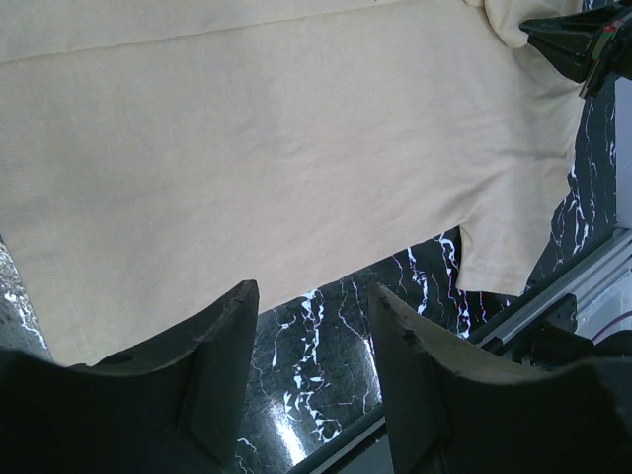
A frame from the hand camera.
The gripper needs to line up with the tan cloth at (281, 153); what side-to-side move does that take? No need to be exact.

0.03 m left, roughly.

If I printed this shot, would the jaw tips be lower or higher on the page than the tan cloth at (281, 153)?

In the shot, the jaw tips appear lower than the tan cloth at (281, 153).

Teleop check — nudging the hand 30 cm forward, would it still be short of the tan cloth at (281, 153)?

no

